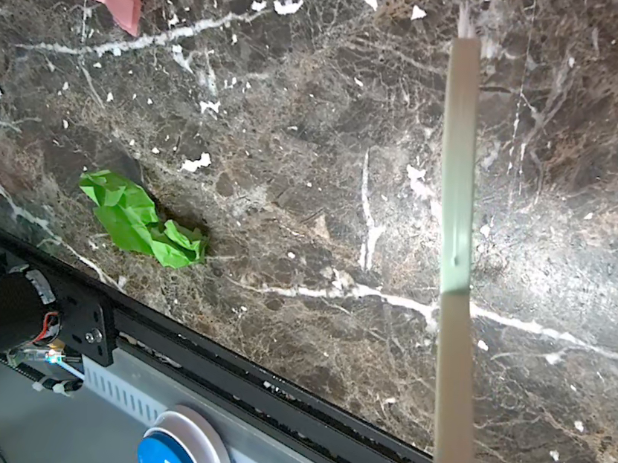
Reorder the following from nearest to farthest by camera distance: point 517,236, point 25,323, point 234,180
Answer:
point 517,236
point 234,180
point 25,323

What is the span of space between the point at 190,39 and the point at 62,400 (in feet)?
1.471

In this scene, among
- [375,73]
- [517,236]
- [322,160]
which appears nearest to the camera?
[517,236]

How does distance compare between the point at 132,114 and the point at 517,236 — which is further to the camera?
the point at 132,114

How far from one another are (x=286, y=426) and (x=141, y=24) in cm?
29.6

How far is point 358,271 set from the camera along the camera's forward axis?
12.73 inches

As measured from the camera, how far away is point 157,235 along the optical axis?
1.360 ft

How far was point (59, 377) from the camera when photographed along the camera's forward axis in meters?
0.626

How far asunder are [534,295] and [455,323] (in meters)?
0.171

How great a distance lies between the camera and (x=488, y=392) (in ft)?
0.929

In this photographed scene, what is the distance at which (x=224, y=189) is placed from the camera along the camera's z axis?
38.3cm

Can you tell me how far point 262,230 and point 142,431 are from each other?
0.289 m

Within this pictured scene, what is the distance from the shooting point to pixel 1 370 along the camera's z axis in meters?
0.728

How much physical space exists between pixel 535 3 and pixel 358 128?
0.392ft

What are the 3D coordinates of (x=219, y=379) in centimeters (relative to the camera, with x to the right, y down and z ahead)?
(-6.7, 11.4, 45.2)

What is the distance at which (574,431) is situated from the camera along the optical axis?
9.95 inches

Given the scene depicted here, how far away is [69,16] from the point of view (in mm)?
438

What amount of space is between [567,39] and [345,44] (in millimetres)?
124

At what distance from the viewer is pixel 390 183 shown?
0.289 meters

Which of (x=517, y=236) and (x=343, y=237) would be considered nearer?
(x=517, y=236)

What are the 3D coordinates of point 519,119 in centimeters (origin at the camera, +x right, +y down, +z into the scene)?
(10.3, -5.2, 22.8)

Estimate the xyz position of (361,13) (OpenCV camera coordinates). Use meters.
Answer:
(0.030, -0.110, 0.272)

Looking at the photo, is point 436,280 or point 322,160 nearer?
point 436,280
